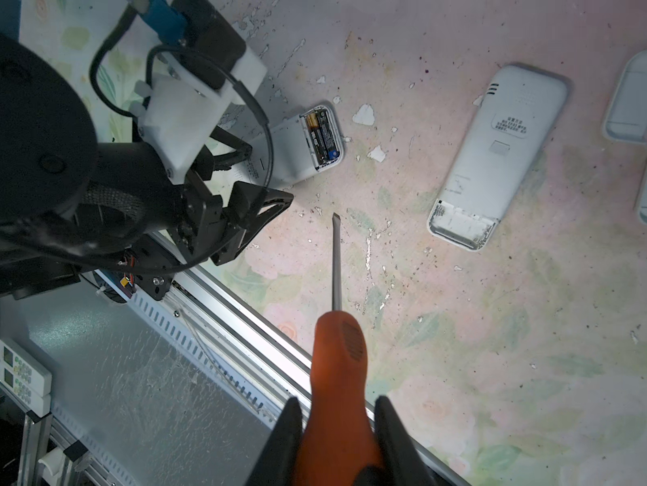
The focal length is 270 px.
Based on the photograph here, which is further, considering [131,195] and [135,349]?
[135,349]

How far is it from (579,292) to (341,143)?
0.816 ft

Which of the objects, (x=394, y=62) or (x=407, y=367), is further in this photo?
(x=407, y=367)

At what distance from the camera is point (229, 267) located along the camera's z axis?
1.161ft

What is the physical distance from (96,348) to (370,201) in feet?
1.726

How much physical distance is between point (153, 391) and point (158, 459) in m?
0.137

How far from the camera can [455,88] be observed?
235 mm

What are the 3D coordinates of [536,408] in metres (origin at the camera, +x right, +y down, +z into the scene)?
(0.212, 0.153, 0.256)

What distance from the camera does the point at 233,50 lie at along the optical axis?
16.8 cm

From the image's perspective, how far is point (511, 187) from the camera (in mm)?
219

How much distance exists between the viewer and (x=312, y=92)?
0.911 ft

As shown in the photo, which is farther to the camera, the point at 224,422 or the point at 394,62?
the point at 224,422

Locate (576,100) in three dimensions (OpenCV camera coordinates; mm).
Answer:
(197, -103, 208)

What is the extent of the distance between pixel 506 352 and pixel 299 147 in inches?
11.05

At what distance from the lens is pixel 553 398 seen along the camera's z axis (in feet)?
0.818

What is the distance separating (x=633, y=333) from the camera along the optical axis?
0.719 feet

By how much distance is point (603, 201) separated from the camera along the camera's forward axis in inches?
8.36
